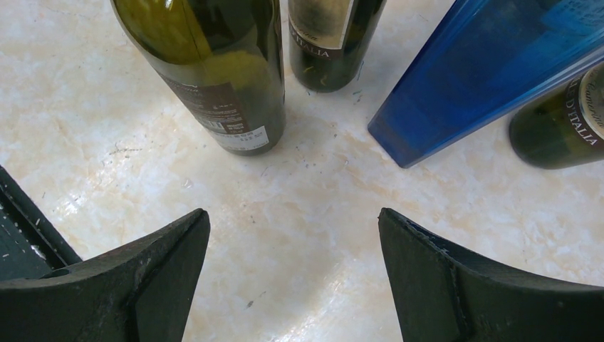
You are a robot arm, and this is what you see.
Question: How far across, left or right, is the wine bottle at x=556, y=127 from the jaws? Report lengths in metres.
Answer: Approximately 0.224 m to the right.

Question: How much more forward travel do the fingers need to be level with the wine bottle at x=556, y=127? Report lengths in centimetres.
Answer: 11.8 cm forward.

